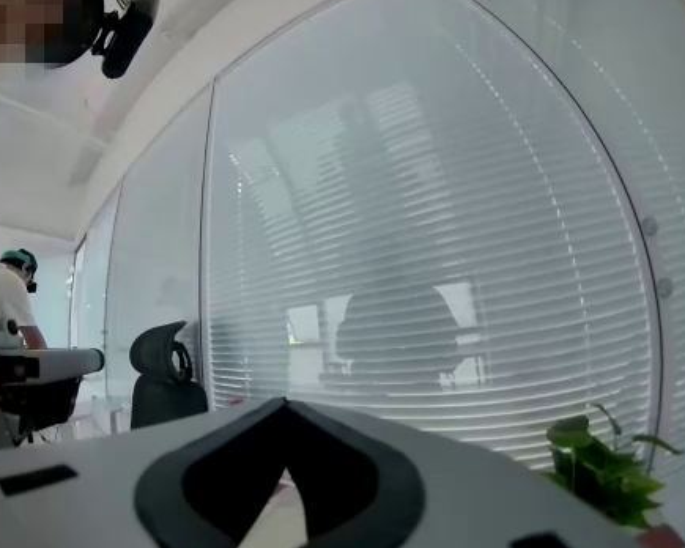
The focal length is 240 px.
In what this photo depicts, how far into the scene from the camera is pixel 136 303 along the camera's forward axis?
0.85 m

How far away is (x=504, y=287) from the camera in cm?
39.6

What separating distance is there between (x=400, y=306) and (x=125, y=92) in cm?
293.2

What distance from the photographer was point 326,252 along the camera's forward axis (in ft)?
1.77

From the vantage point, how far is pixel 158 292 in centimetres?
77.8

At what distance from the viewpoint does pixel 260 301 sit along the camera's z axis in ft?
1.95

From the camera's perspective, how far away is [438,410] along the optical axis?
1.317 feet

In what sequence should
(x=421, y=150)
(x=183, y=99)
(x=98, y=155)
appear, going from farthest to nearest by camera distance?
(x=98, y=155), (x=183, y=99), (x=421, y=150)

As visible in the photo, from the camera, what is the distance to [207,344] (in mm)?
639

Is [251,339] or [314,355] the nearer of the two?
[314,355]

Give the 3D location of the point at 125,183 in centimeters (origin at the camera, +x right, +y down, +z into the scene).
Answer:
(-149.3, -67.5, 119.5)

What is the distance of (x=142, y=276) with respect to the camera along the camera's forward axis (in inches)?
33.77

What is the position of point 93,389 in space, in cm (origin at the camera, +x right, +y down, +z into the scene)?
(-180.0, 86.2, 104.7)

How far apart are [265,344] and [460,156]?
2.038 feet

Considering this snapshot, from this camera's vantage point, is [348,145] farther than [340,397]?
Yes

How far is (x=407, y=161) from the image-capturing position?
496mm

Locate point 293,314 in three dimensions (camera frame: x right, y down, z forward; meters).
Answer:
(-0.115, 0.096, 0.551)

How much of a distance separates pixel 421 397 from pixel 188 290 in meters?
0.76

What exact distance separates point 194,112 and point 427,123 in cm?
110.9

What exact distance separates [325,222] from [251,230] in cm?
23.5

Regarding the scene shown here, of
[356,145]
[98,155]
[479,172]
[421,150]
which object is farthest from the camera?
[98,155]

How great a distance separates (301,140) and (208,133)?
1.730 feet

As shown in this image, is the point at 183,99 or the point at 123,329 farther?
the point at 183,99
